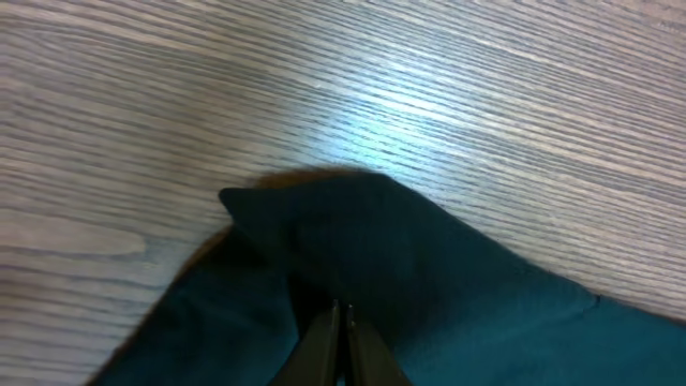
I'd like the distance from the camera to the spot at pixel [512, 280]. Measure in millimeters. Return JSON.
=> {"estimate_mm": 197}
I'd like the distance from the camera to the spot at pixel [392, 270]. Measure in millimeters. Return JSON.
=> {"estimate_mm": 188}
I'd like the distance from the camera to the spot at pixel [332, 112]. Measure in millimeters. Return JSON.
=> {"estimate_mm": 171}
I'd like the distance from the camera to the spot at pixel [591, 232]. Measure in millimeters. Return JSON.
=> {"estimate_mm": 204}
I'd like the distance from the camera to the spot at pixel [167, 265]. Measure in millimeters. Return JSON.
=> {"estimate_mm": 172}
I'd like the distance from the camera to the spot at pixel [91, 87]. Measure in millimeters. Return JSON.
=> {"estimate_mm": 153}
